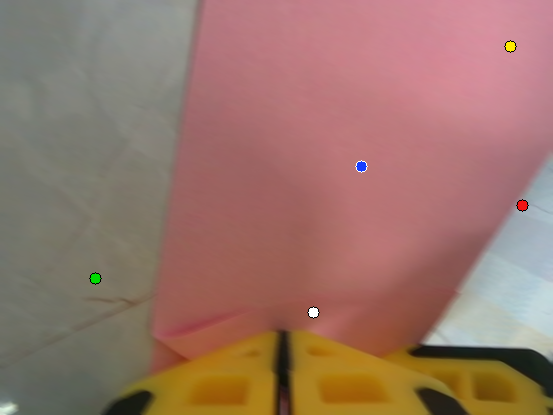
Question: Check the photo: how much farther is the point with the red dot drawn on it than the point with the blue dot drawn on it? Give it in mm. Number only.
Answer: 80

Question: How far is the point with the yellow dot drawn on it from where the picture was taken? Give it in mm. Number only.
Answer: 98

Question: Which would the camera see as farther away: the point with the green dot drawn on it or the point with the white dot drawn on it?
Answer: point with the white dot drawn on it

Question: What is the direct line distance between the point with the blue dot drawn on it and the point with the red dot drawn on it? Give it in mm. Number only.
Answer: 121

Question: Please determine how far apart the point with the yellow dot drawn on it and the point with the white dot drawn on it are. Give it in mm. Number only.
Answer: 87

